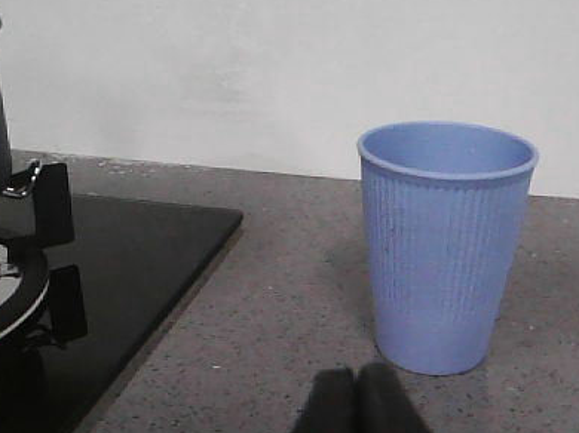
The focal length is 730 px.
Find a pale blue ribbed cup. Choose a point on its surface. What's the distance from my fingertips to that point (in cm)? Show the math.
Where the fingertips would meet: at (371, 421), depth ≈ 11.7 cm
Pale blue ribbed cup: at (444, 186), depth ≈ 29.3 cm
Ahead = object depth - fingertip depth = 29.3 - 11.7 = 17.6 cm
Right of the fingertips ≈ 3.4 cm
Down from the fingertips ≈ -4.6 cm
Distance = √(ahead² + right² + down²) = √(17.6² + 3.4² + (-4.6)²) = 18.5 cm
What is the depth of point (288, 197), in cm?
55.3
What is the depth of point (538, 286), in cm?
44.1
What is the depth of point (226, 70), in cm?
57.6
